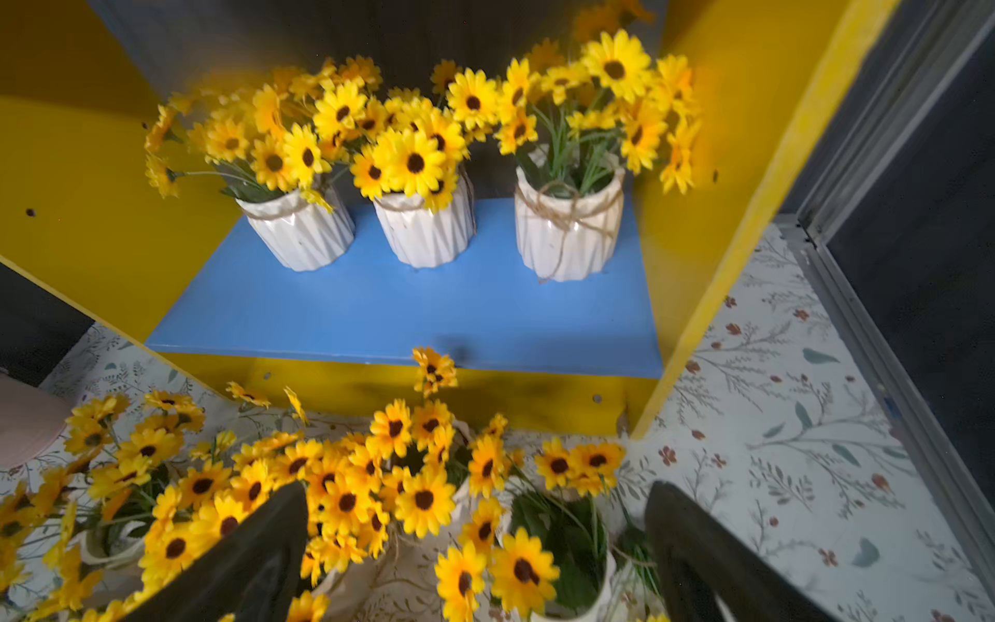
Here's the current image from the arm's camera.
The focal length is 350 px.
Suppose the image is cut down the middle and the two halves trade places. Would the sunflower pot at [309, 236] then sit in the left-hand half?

no

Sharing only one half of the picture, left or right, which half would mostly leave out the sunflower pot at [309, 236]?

right

